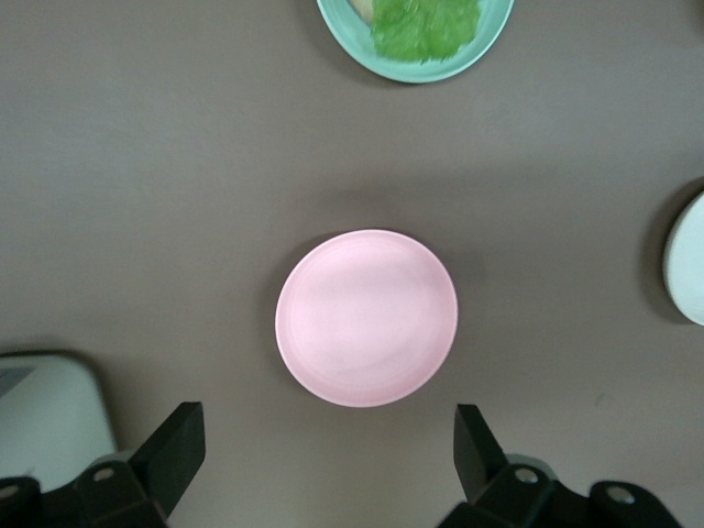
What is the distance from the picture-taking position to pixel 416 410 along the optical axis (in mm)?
527

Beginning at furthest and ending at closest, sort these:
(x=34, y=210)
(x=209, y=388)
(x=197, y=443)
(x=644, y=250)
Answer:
(x=644, y=250)
(x=209, y=388)
(x=34, y=210)
(x=197, y=443)

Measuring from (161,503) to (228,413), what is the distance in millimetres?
387

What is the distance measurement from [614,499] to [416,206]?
390 millimetres

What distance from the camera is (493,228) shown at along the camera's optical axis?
1.598 feet

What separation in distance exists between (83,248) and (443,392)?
0.430 m

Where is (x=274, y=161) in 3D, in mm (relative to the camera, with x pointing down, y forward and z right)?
(-108, 428, -81)

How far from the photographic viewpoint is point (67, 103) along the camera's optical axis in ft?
1.262

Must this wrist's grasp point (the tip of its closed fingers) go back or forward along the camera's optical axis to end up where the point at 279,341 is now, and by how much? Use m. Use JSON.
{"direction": "forward", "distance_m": 0.283}

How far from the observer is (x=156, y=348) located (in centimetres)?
45.2

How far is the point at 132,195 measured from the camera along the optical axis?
0.412 meters

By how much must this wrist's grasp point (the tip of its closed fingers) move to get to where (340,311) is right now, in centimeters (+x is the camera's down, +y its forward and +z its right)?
(-1.4, 31.0, -0.6)

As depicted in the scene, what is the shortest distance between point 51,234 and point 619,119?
2.020 ft

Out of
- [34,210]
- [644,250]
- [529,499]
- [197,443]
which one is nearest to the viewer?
[529,499]

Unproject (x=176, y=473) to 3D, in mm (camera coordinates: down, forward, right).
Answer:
(63, 130, -55)

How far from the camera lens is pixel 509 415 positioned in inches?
21.75

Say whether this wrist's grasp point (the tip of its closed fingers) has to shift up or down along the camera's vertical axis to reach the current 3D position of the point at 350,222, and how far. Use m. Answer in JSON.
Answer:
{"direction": "up", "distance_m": 0.112}

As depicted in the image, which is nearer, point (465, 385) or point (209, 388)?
point (209, 388)

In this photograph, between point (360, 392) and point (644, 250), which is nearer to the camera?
point (360, 392)

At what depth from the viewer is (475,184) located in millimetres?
471

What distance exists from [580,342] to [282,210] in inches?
16.12

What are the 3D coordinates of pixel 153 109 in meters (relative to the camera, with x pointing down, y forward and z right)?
(-0.150, 0.398, -0.190)

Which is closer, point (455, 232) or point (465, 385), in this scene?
point (455, 232)

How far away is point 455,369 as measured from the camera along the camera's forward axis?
52.3 centimetres

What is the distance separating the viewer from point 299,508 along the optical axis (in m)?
0.530

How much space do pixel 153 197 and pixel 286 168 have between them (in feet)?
0.436

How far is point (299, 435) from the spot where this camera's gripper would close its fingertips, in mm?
373
